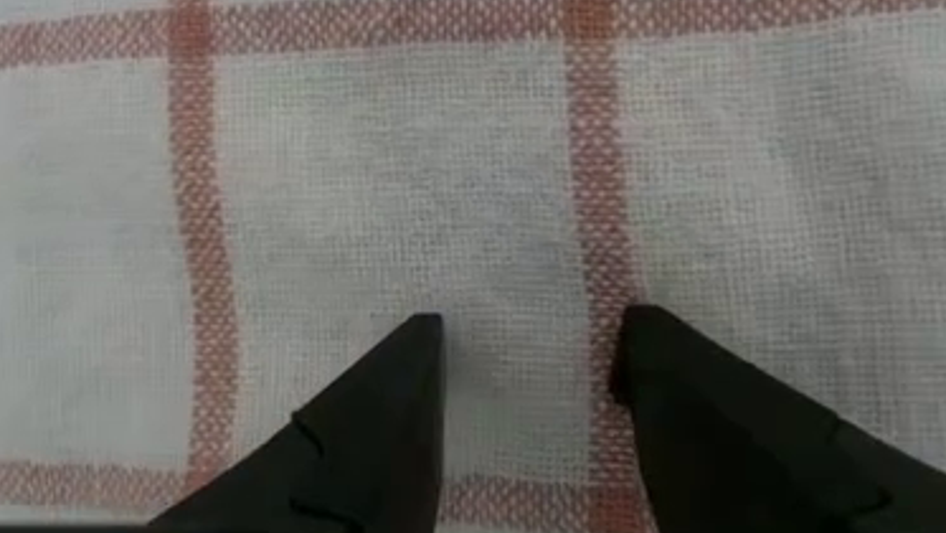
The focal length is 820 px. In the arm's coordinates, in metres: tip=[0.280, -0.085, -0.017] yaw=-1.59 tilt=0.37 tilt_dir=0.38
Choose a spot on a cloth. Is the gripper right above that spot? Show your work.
Cloth: pixel (523, 250)
Going straight down, the gripper lands at: (545, 352)
Offset right in the picture ≈ -0.002 m
Offset up in the picture ≈ 0.014 m
Picture right, in the arm's axes = (cos(yaw), sin(yaw)) = (cos(-1.59), sin(-1.59)) = (-0.019, -1.000)
Picture up, in the arm's axes = (-sin(yaw), cos(yaw)) = (1.000, -0.019)
Move = offset right × picture right + offset up × picture up = -0.002 × (-0.019, -1.000) + 0.014 × (1.000, -0.019) = (0.014, 0.002) m
Target = tip + move = (0.280, -0.085) + (0.014, 0.002) = (0.294, -0.083) m
Distance to move = √(0.014² + 0.002²) = 0.014 m
Lined up (within 0.02 m)? 0.014 < 0.02, so yes
